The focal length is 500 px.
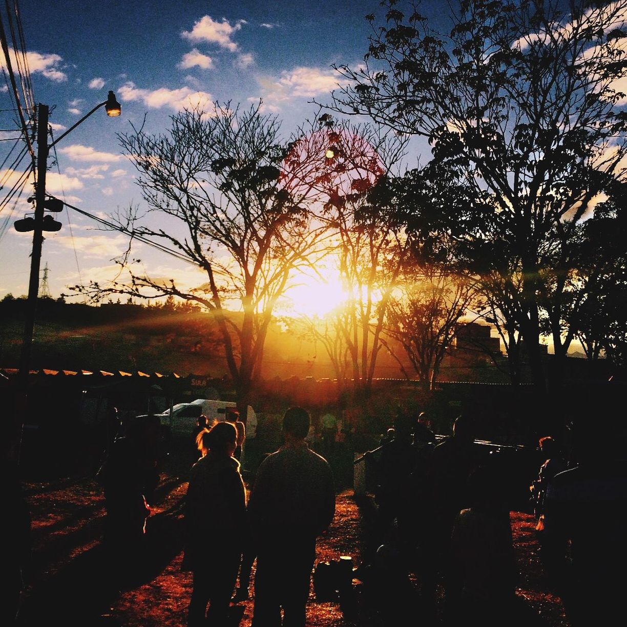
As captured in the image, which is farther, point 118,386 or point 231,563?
point 118,386

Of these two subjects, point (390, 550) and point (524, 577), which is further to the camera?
point (524, 577)

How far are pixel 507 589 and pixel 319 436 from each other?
21.2 meters

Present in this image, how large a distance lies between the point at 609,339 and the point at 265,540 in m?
19.1

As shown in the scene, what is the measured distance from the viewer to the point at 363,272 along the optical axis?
20.6 meters

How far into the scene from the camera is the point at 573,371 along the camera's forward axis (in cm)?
4600

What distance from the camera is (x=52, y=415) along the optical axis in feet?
72.9

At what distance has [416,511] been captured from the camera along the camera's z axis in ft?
19.4

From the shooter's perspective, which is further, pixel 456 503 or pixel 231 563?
pixel 456 503

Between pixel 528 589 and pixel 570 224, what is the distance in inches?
386

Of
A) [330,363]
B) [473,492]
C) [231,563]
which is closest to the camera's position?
[473,492]

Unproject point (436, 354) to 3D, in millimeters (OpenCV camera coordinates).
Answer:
(8410, 2780, 34062)

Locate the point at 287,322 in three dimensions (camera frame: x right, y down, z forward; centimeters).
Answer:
(-115, 40, 2211)

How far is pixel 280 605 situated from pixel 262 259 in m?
15.6

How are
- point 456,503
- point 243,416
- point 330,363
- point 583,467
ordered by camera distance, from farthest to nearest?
point 330,363 → point 243,416 → point 456,503 → point 583,467

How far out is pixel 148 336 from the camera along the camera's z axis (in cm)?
4653

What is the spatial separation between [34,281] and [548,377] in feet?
53.7

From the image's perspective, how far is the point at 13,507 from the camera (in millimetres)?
2922

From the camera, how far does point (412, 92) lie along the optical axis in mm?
13266

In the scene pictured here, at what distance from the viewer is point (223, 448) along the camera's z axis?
4.31 m

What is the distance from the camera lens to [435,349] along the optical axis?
3253cm

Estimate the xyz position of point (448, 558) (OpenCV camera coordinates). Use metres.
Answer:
(1.00, 1.81, 3.69)

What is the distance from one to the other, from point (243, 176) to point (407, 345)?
69.4 ft
